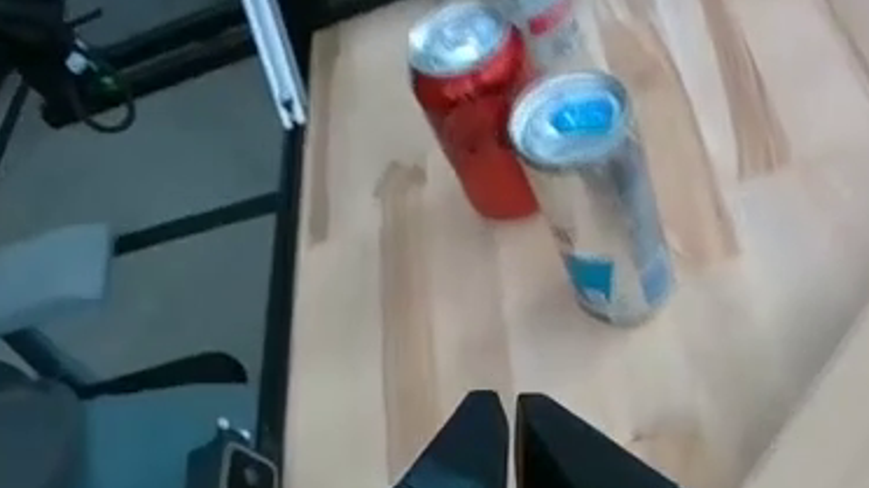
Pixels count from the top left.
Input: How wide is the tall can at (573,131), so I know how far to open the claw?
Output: Around 2 inches, I'd say.
